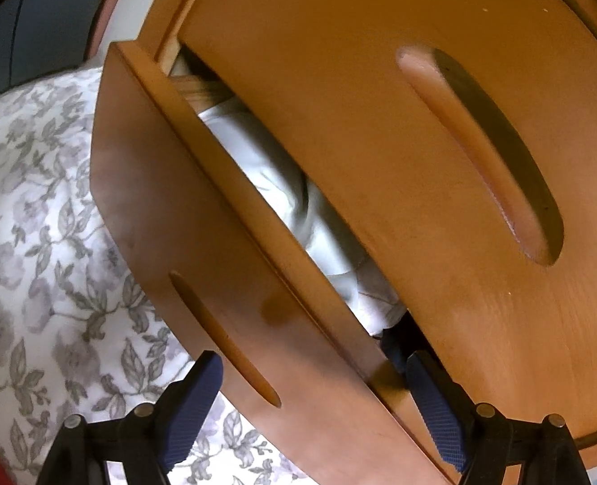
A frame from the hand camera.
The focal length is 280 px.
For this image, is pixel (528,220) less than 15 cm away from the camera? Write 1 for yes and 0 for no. 1
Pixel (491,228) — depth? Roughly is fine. ~9 cm
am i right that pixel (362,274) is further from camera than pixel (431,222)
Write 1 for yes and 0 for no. 1
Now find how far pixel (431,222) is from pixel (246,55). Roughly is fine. ~12 cm
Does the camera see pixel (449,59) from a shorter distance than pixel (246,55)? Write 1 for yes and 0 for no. 1
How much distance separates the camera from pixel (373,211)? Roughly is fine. ~12 cm
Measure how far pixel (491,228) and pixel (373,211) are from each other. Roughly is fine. ~5 cm
